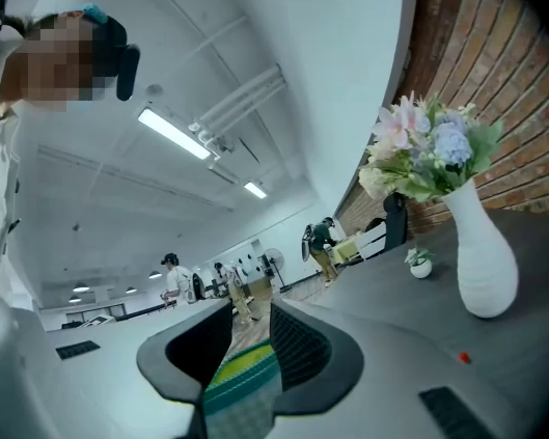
- Please compare the point at column 221, row 147 and the point at column 279, row 85 and say which is nearer to the camera. Use a full sentence.
- Of the point at column 221, row 147 and the point at column 279, row 85, the one in front from the camera's view is the point at column 279, row 85.
- Please compare the point at column 366, row 281 and the point at column 310, row 231 and say which is nearer to the camera. Use a full sentence.
- Of the point at column 366, row 281 and the point at column 310, row 231, the one in front from the camera's view is the point at column 366, row 281.
- Please compare the point at column 182, row 133 and the point at column 301, row 202 and say which is nearer to the camera. Use a full sentence.
- Of the point at column 182, row 133 and the point at column 301, row 202, the one in front from the camera's view is the point at column 182, row 133.
- How long would a straight line from the point at column 279, row 85 to the point at column 301, row 202 be, in metres? Round it. Use a full sentence.
- A straight line from the point at column 279, row 85 to the point at column 301, row 202 would be 3.8 m long.
- Depth reading at the point at column 157, row 277, in metres? Round it. Use a full sentence.
- Along the camera's viewing axis, the point at column 157, row 277 is 4.2 m out.
- Please give distance of the point at column 310, row 231 from the point at column 366, row 281. Report lengths in metres. Round it. Reply in plain English.
- Straight-line distance, the point at column 310, row 231 to the point at column 366, row 281: 2.7 m.
- From the point at column 221, row 147, how far is the point at column 157, row 277, in metres? Round it. Use a full sentence.
- The point at column 221, row 147 and the point at column 157, row 277 sit about 4.9 m from each other.
